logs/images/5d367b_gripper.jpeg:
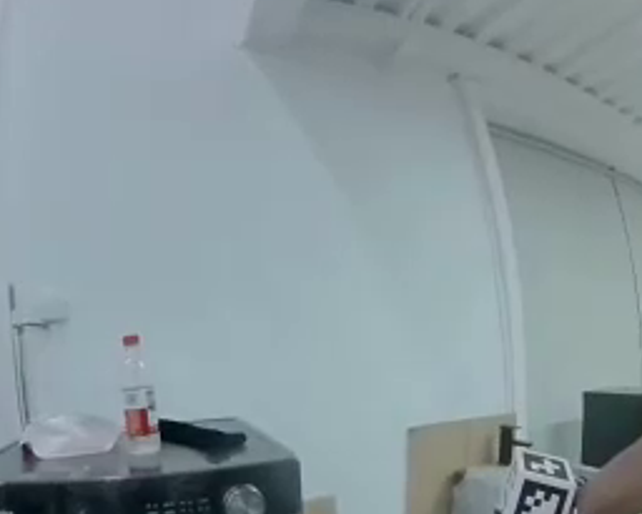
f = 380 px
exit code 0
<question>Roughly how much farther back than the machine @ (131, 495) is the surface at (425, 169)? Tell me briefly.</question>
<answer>145 centimeters more distance.</answer>
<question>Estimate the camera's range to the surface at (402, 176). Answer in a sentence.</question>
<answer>It's about 179 centimeters away.</answer>
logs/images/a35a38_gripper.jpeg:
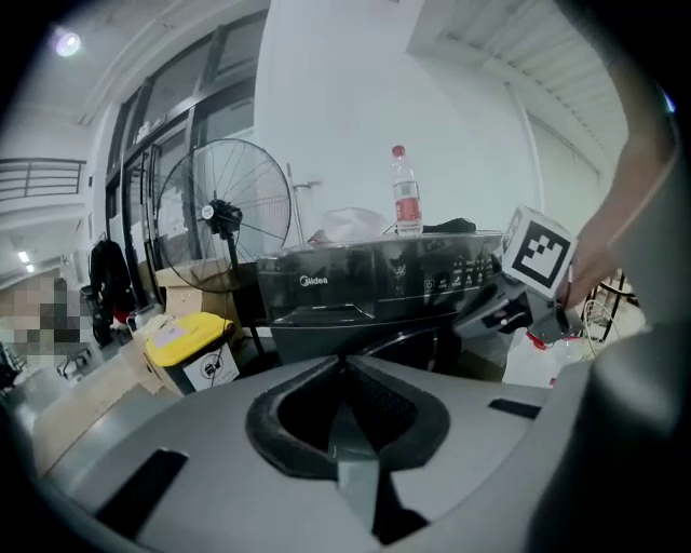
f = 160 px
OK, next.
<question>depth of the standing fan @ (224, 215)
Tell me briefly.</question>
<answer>Looks like 67 centimeters.</answer>
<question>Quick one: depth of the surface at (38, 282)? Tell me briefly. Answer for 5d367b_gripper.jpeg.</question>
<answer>About 106 centimeters from the camera.</answer>
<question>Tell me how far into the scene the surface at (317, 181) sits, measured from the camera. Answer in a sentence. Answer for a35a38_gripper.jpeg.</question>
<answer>I'd estimate 89 centimeters.</answer>
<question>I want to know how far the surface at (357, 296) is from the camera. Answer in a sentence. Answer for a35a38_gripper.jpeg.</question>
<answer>I'd say 26 centimeters.</answer>
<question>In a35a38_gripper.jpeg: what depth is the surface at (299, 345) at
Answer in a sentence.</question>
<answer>I'd say 30 centimeters.</answer>
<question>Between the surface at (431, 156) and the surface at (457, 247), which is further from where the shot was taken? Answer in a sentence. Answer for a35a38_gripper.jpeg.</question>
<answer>The surface at (431, 156) lies farther out.</answer>
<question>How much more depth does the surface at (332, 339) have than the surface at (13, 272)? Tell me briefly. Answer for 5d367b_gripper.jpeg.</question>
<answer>About 41 centimeters further away.</answer>
